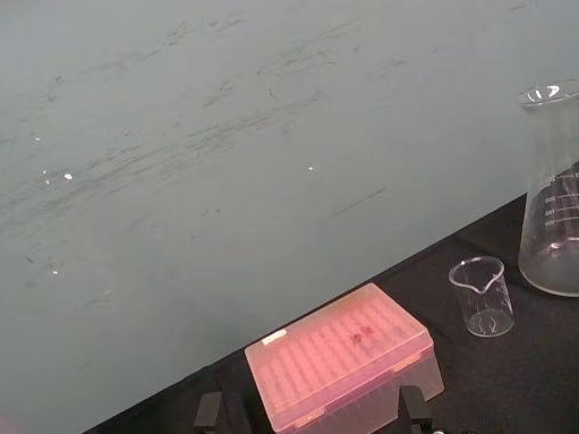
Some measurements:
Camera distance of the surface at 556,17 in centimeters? 71.9cm
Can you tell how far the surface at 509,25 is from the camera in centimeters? 69.9cm
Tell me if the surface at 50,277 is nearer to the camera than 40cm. no
